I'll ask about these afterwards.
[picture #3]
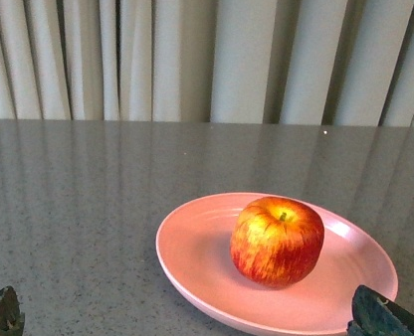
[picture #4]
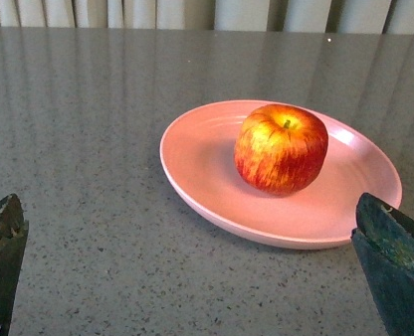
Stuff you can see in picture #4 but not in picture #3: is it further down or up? Down.
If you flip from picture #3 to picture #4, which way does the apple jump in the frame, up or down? Up.
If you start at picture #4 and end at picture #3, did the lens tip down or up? Up.
